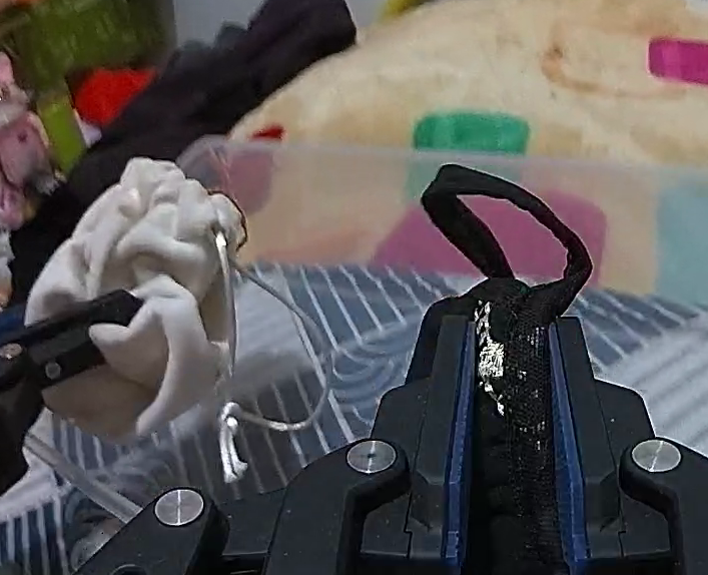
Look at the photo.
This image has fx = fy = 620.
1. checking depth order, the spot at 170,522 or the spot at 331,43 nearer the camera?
The spot at 170,522.
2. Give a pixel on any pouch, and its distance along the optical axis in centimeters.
150,266, 18.5cm
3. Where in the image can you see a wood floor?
No wood floor in view.
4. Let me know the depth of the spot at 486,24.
Approximately 64.3cm.
